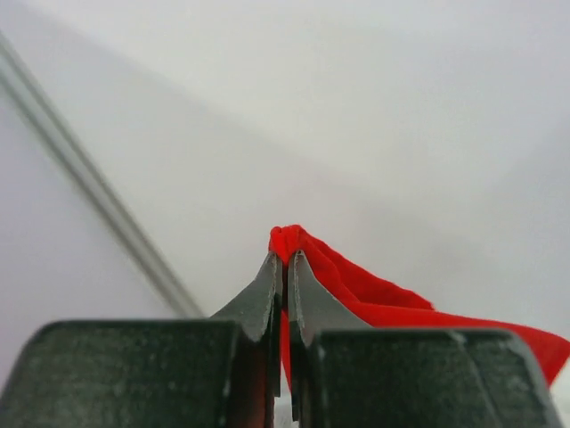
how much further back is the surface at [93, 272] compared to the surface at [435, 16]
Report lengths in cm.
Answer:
15.8 cm.
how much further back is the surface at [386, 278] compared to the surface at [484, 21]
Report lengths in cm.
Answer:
18.2 cm.
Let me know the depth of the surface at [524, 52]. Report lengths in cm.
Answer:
38.9 cm.
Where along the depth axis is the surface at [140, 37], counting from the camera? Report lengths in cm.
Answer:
38.7 cm.
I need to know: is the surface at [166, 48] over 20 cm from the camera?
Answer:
Yes.
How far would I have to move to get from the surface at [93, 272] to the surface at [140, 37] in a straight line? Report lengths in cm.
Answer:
34.6 cm.
